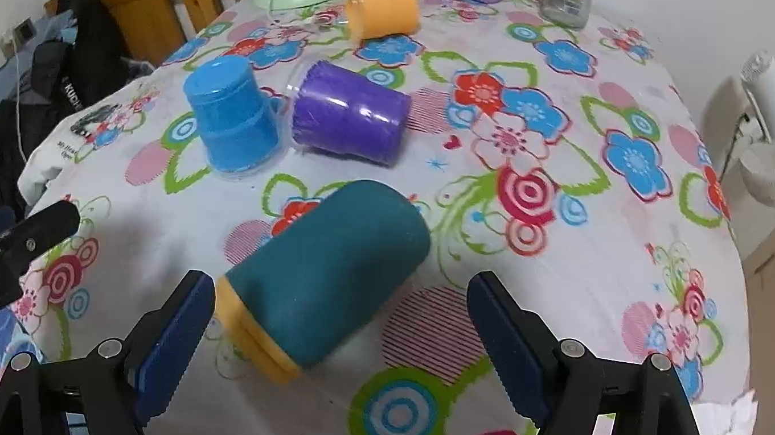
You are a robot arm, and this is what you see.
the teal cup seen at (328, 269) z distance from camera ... 15.5 cm
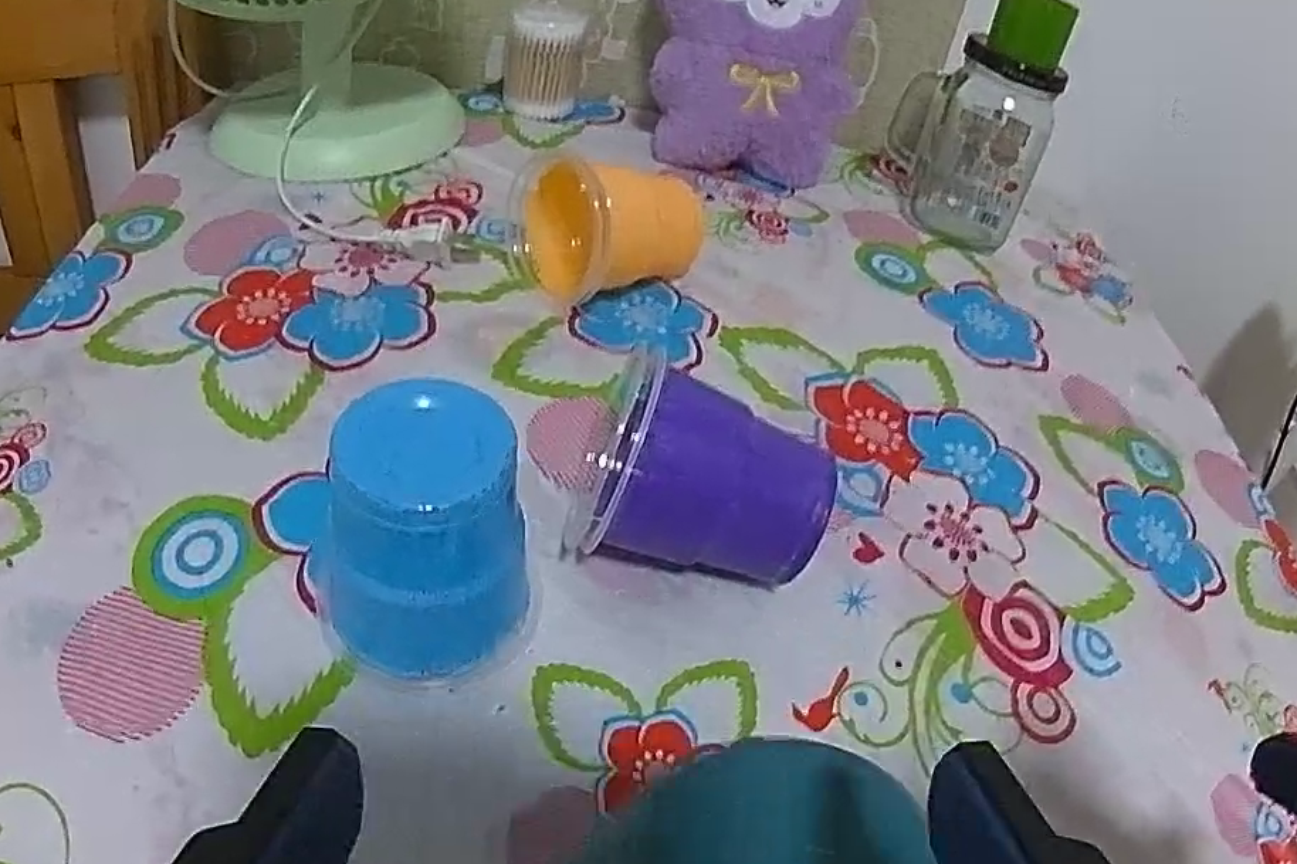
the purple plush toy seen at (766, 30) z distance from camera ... 49.7 cm
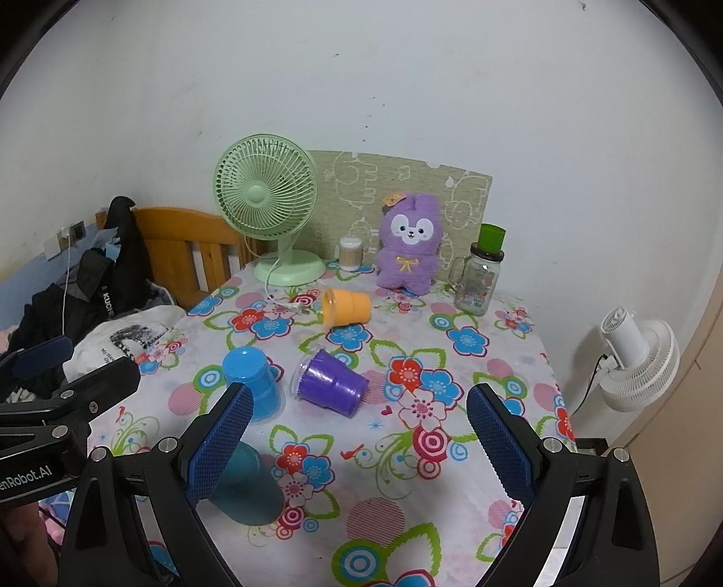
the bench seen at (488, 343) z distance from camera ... 48.5 cm
